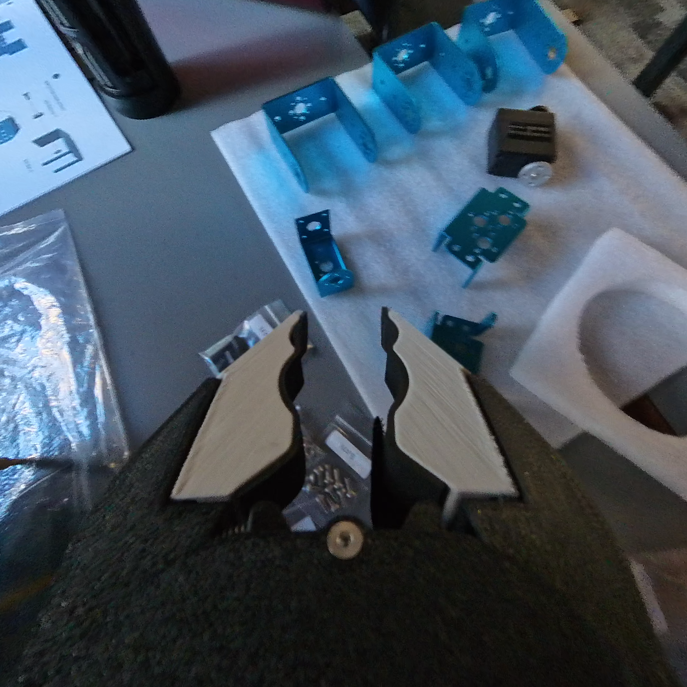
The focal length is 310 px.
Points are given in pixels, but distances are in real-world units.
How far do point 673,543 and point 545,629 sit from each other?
0.205 meters

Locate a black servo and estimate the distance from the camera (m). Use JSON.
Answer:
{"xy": [521, 147], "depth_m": 0.205}

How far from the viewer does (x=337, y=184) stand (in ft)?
0.739

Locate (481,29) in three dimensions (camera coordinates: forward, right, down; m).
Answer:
(0.252, 0.114, -0.260)

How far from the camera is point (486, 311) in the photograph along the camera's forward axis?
19.7 cm

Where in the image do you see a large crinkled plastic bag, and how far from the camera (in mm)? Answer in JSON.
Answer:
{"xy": [33, 333], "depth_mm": 203}

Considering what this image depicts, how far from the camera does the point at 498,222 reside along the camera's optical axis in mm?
186

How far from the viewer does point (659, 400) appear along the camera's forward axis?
183 mm

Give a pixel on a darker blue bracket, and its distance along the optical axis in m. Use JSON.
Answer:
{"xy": [458, 337], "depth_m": 0.190}

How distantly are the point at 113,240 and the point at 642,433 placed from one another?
34.8 cm

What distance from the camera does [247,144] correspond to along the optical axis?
236 millimetres

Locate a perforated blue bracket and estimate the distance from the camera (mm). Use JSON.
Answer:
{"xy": [482, 230], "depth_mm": 185}

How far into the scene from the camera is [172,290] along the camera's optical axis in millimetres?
209

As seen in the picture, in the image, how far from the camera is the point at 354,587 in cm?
4.6

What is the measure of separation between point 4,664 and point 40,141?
33.6cm

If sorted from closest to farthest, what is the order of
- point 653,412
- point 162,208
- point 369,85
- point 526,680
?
point 526,680
point 653,412
point 162,208
point 369,85

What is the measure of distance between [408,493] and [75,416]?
0.212 meters

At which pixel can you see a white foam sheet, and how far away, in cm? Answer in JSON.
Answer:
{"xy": [398, 222], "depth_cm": 21.6}

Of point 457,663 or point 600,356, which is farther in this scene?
point 600,356

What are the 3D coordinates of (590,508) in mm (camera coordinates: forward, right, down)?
(59, 48, 32)

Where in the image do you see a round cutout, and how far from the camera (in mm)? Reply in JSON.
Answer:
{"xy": [631, 343], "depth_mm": 189}

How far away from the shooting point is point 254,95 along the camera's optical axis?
0.253 m

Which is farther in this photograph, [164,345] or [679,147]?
[679,147]
